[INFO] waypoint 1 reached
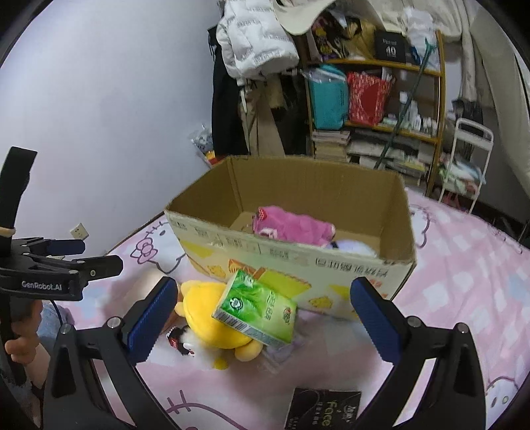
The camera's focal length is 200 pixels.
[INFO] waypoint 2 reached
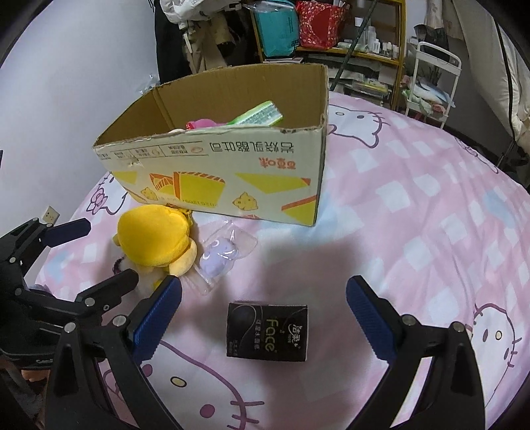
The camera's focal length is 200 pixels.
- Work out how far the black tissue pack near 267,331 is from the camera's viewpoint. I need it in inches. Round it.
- about 5 inches
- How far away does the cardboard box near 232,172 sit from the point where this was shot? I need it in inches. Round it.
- about 6 inches
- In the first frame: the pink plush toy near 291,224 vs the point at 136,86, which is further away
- the point at 136,86
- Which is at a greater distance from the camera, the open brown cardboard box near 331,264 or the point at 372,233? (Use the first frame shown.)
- the point at 372,233
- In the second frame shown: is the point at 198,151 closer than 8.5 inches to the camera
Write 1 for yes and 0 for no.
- 1
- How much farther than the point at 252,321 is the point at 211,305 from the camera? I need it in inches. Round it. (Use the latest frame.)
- about 1 inch
